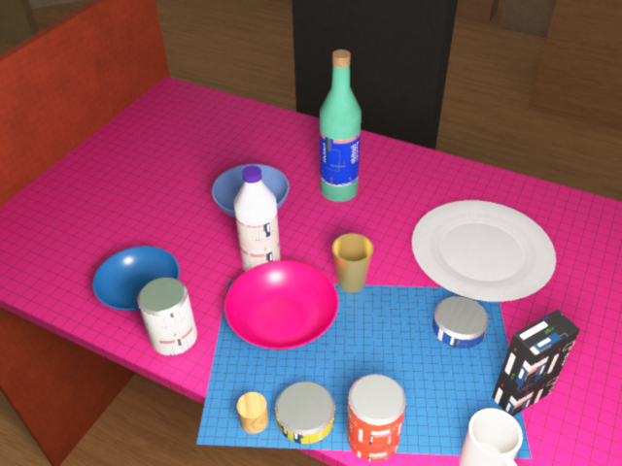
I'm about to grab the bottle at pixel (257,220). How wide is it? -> about 6.5 cm
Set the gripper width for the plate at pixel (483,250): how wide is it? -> about 25.2 cm
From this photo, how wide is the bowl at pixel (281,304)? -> about 18.3 cm
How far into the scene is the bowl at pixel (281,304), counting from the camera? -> about 105.7 cm
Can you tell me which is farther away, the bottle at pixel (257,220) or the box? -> the bottle
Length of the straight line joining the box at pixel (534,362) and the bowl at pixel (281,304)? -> about 42.2 cm
